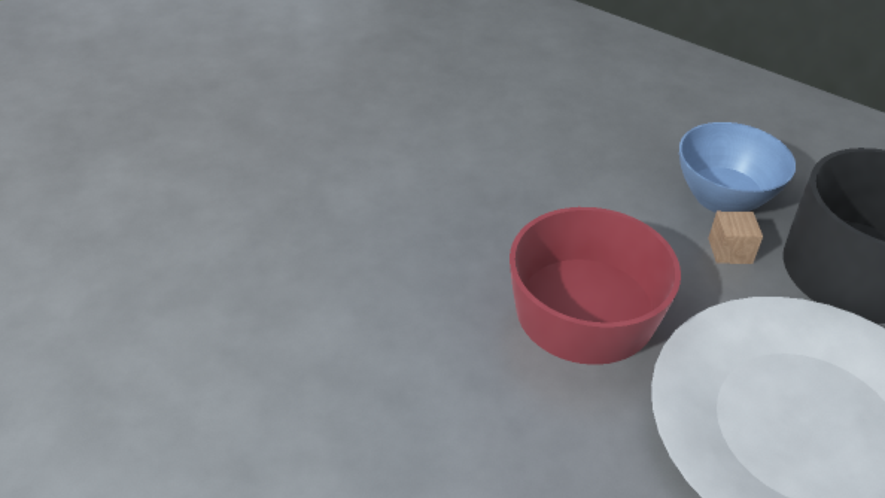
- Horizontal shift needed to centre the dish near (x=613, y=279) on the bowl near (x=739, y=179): 20.4 cm
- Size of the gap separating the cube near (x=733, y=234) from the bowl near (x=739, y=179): 1.1 cm
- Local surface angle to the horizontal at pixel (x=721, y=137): 69 deg
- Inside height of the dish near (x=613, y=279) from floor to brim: 4.8 cm
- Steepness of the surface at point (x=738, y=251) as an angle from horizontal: 90 deg
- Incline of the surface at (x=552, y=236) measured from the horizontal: 81 deg
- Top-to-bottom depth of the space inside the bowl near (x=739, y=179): 3.8 cm
